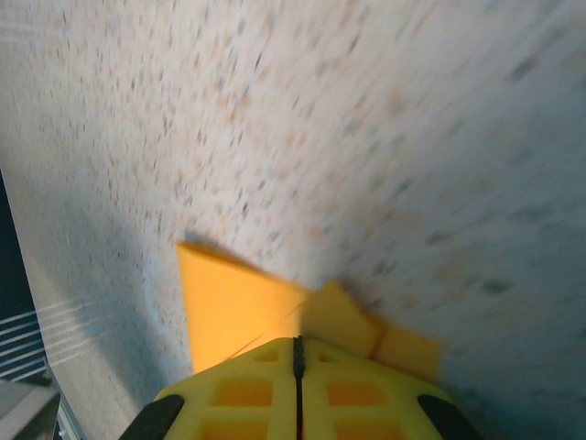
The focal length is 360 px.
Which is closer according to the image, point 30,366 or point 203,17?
point 203,17

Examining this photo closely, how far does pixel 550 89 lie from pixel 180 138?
0.334 feet

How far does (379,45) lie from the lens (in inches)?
2.45

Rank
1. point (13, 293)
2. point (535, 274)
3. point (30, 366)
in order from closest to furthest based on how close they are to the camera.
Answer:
1. point (535, 274)
2. point (13, 293)
3. point (30, 366)

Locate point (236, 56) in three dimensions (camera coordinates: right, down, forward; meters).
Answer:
(-0.014, -0.042, 0.089)

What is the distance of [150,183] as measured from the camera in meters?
0.14

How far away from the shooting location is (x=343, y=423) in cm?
5.7

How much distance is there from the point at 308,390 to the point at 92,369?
1.092 feet

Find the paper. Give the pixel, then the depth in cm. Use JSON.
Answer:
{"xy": [228, 307], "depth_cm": 11.7}

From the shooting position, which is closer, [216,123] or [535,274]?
[535,274]

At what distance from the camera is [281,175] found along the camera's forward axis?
0.285 feet

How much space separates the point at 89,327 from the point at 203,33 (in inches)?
10.95

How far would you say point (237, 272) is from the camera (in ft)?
0.35

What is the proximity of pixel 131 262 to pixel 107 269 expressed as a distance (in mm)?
47

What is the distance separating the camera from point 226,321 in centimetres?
11.9

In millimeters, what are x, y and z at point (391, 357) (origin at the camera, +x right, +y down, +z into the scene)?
(20, 28, 74)

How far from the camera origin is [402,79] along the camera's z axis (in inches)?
2.38

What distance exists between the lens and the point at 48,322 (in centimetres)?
47.5
